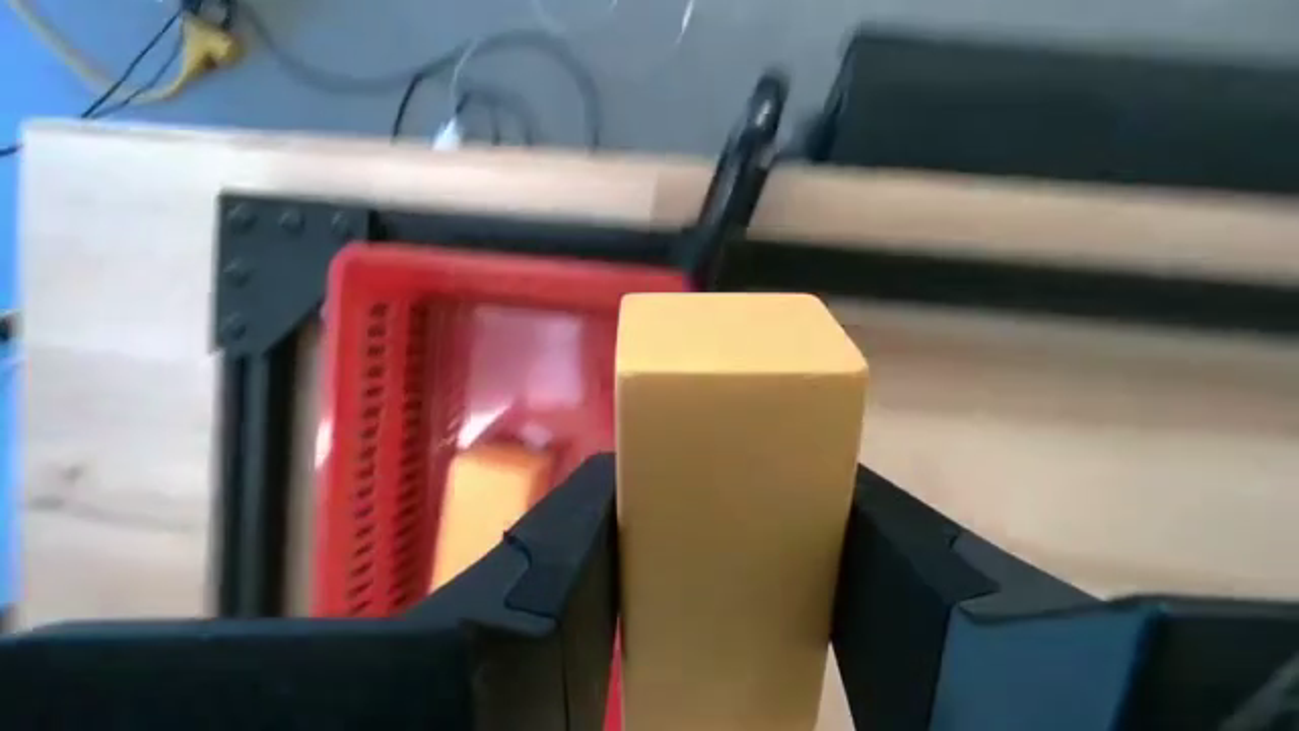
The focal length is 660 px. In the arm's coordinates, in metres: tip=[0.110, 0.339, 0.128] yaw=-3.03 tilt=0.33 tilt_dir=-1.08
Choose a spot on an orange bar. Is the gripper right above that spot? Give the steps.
Orange bar: pixel (735, 488)
Where the gripper would land: (714, 486)
Error right in the image ≈ 0.004 m
Error up in the image ≈ 0.007 m
Image right, in the arm's axes = (cos(yaw), sin(yaw)) = (cos(-3.03), sin(-3.03)) = (-0.994, -0.111)
Image up, in the arm's axes = (-sin(yaw), cos(yaw)) = (0.111, -0.994)
Move = error right × image right + error up × image up = 0.004 × (-0.994, -0.111) + 0.007 × (0.111, -0.994) = (-0.003, -0.007) m
Goal = tip + move = (0.110, 0.339) + (-0.003, -0.007) = (0.107, 0.332) m
Length of the move = √((-0.003)² + (-0.007)²) = 0.008 m
Lined up (within 0.02 m)? 0.008 < 0.02, so yes
